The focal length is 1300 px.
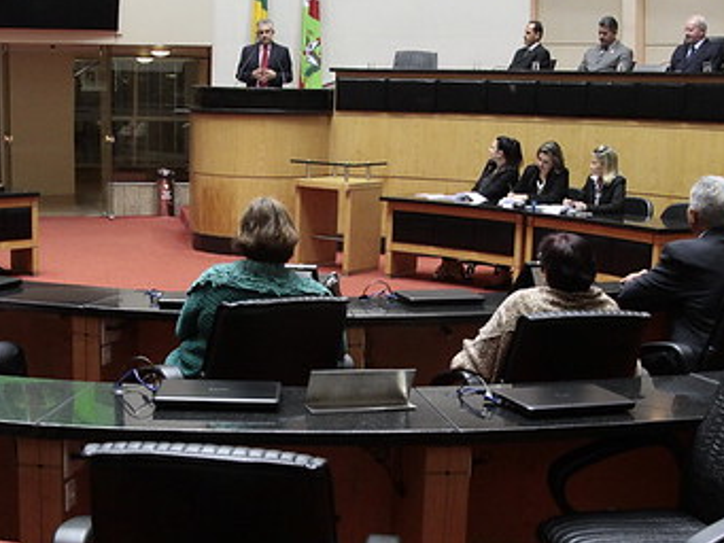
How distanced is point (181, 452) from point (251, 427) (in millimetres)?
996

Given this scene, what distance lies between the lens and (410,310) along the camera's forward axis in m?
5.75

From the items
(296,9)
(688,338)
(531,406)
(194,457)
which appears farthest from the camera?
(296,9)

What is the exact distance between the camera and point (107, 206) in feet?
53.9

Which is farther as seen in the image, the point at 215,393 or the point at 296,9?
the point at 296,9

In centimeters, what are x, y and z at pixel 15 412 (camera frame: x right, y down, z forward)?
(-95, 39, 350)

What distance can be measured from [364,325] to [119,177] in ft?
37.3

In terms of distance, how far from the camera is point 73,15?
14443mm

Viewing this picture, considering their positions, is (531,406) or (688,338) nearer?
(531,406)

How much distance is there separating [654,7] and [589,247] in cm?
1093

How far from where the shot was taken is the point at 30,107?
16.1m

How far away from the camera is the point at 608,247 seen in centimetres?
965

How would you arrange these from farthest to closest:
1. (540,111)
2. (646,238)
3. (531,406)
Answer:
(540,111), (646,238), (531,406)

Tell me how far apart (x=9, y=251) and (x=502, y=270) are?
441 cm

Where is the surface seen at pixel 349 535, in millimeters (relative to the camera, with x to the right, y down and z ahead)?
(-39, 812, 3939)

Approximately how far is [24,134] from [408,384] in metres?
13.3

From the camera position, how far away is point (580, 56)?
602 inches

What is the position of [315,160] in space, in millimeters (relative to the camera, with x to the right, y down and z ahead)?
(-465, -1086, 12820)

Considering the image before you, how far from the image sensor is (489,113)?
12149 millimetres

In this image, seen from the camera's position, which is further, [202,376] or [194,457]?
[202,376]

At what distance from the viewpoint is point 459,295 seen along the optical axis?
235 inches

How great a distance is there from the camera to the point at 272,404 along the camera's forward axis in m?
3.50

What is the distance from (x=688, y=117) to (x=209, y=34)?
21.4 ft
